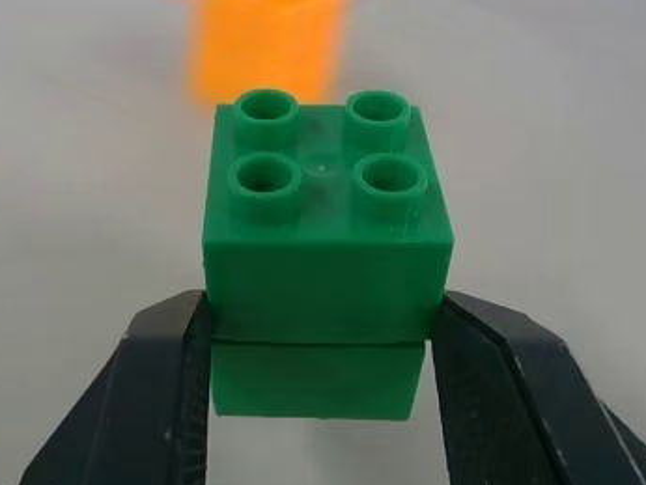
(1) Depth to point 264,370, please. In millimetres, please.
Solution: 104
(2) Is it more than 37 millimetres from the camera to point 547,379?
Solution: yes
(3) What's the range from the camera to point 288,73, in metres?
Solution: 0.237
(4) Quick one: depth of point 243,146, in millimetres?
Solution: 102
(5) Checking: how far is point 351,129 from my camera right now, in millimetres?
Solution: 102
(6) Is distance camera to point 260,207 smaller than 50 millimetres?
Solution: no
